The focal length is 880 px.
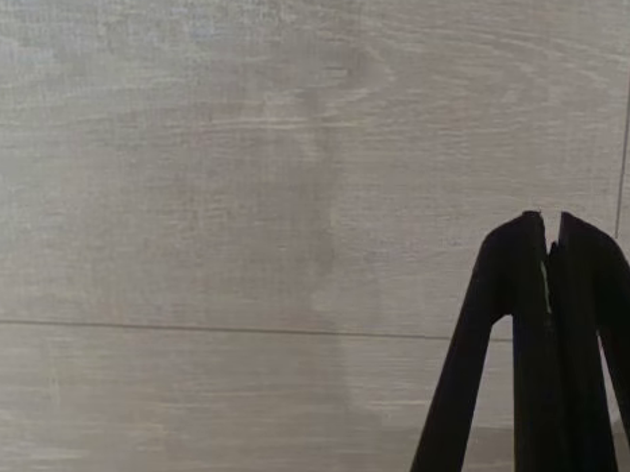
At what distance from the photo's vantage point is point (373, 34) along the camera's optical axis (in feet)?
1.371

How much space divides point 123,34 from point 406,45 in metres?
0.134

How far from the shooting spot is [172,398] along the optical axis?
51.0cm

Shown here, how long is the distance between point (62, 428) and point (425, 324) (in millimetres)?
222

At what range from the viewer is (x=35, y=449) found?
540mm

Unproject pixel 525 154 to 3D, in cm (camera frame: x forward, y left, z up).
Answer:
(42.3, -10.4, 4.1)

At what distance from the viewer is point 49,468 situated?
54.4 centimetres

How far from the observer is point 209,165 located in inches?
17.96

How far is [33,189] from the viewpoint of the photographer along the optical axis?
1.574ft

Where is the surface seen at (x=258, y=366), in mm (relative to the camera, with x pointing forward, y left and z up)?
(492, 29, -71)

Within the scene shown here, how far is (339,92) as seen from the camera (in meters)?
0.431

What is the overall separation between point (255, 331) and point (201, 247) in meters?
0.054

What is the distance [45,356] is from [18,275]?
0.049 metres

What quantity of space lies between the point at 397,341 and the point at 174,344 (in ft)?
0.401

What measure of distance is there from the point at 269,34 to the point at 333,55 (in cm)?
3.2

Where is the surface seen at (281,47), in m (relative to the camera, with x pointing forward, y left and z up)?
(0.429, 0.014, 0.089)

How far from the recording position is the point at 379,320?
46.9 centimetres

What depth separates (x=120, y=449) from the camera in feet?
1.737
